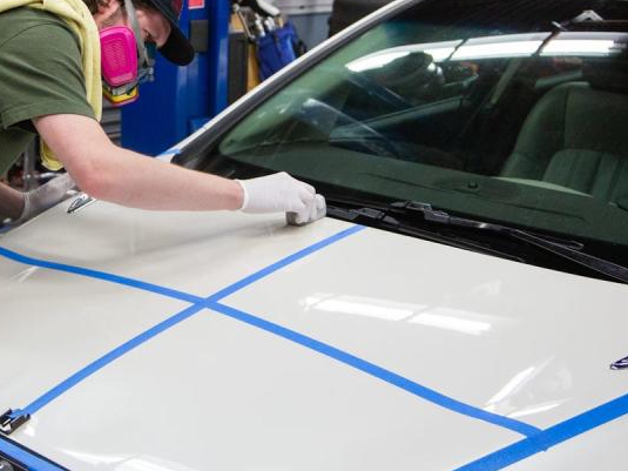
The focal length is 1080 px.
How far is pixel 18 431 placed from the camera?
4.76 ft

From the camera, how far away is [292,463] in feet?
4.37

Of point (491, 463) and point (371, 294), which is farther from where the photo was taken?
point (371, 294)

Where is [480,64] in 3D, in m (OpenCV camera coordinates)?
(0.37, -0.38, 2.39)

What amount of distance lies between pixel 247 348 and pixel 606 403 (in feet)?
1.62

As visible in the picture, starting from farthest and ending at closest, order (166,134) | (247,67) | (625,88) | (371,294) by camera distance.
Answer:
1. (247,67)
2. (166,134)
3. (625,88)
4. (371,294)

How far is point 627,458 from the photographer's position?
1.35 m

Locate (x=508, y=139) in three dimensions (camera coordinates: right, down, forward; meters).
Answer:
(0.40, -0.20, 2.26)

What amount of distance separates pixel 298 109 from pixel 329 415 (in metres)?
1.20

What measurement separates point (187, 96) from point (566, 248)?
3270 mm

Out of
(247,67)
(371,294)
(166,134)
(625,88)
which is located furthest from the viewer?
(247,67)

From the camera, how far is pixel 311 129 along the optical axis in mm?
2421

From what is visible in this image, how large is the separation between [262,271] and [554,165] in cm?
69

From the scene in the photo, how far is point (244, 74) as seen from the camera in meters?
6.08

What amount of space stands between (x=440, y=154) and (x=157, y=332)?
0.86 meters

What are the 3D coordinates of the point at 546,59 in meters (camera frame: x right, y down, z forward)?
(0.49, -0.37, 2.32)

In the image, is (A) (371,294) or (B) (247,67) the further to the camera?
(B) (247,67)

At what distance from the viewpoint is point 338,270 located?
1.80 m

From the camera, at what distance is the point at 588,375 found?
1.50 meters

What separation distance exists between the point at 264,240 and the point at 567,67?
2.60ft

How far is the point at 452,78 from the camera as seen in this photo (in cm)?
241

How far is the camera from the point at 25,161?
16.2ft

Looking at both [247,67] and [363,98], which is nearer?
[363,98]
